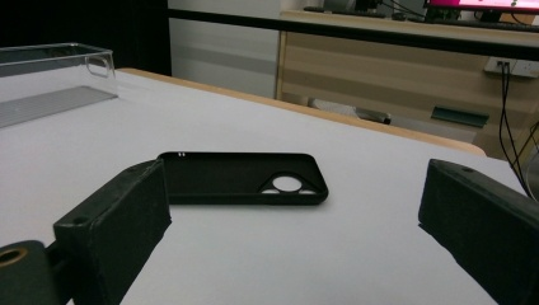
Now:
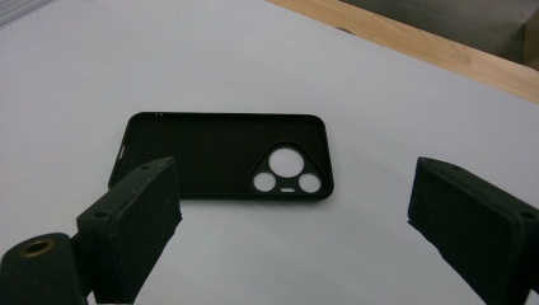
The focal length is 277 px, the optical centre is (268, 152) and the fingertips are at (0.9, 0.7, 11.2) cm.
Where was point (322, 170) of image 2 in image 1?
[318, 186]
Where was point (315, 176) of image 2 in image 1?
[312, 190]
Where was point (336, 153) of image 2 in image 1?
[327, 178]
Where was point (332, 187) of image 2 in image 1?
[327, 191]
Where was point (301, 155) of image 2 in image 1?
[299, 180]
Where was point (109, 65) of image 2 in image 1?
[142, 131]
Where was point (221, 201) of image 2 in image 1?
[233, 206]
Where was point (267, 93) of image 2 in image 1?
[267, 146]
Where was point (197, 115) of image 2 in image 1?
[213, 153]
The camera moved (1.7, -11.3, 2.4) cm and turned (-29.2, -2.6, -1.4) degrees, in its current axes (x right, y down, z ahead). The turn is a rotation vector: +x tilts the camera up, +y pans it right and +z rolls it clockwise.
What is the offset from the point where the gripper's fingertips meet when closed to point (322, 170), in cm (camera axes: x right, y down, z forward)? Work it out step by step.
In image 1: (318, 186)
Lens distortion: small
Without the rotation = (318, 186) rotated by (29.2, 2.6, 1.4) degrees = (336, 40)
Parallax in y = 40 - 170 = -130 px
Pixels from centre = 40 - 152 = -112 px
Depth = (focal length * move down - pixels from centre * move ahead) / parallax = (277 * (-11.3) - (-112) * 2.4) / (-130) = (-3130.1 - (-268.8)) / (-130) = -2861.3 / (-130) = 22.0 cm
Right of the camera = (x - centre x) * depth / focal length = (322 - 268) * 22.0 / 277 = 4.3 cm
Down from the camera = (y - centre y) * depth / focal length = (170 - 152) * 22.0 / 277 = 1.4 cm
Offset = (right, down, depth) - fingertips = (4.3, 1.4, 22.0) - (0.9, 0.7, 11.2) = (3.4, 0.7, 10.8) cm
If I closed now, would that point be between the fingertips? no
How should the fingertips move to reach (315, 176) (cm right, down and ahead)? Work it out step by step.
In image 1: (312, 190)
Lens distortion: small
Without the rotation = (312, 190) rotated by (29.2, 2.6, 1.4) degrees = (329, 45)
Parallax in y = 45 - 176 = -131 px
Pixels from centre = 45 - 152 = -107 px
Depth = (focal length * move down - pixels from centre * move ahead) / parallax = (277 * (-11.3) - (-107) * 2.4) / (-131) = (-3130.1 - (-256.8)) / (-131) = -2873.3 / (-131) = 21.9 cm
Right of the camera = (x - centre x) * depth / focal length = (315 - 268) * 21.9 / 277 = 3.7 cm
Down from the camera = (y - centre y) * depth / focal length = (176 - 152) * 21.9 / 277 = 1.9 cm
Offset = (right, down, depth) - fingertips = (3.7, 1.9, 21.9) - (0.9, 0.7, 11.2) = (2.8, 1.2, 10.7) cm
If I closed now, would that point be between the fingertips? no
